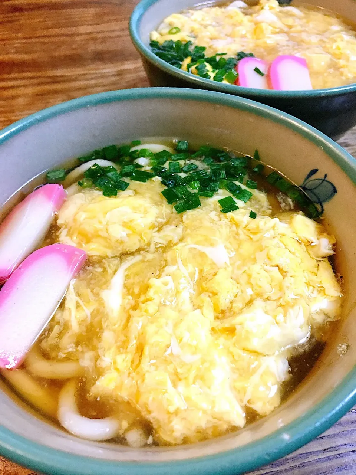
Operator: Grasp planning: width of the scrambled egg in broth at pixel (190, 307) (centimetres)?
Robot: 11.3 centimetres.
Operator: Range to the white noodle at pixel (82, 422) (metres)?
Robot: 0.196 metres.
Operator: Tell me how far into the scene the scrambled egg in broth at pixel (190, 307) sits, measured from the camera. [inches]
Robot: 8.4 inches.
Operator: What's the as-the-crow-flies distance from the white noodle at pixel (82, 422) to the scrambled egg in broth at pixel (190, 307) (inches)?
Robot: 2.3 inches.
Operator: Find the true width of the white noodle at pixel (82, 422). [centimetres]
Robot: 0.8 centimetres.
